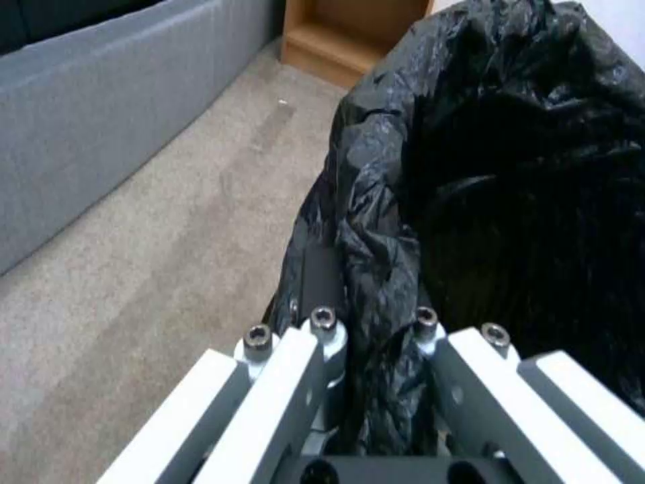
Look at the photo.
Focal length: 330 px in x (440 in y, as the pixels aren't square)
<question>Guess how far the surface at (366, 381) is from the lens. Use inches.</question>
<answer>3.8</answer>
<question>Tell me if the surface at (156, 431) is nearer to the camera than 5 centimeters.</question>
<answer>no</answer>
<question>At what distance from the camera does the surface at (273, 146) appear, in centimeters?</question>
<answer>74.8</answer>
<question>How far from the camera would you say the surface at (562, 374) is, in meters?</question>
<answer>0.076</answer>
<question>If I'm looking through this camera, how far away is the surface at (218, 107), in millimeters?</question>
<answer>790</answer>
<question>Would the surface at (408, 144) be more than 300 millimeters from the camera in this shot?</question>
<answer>no</answer>
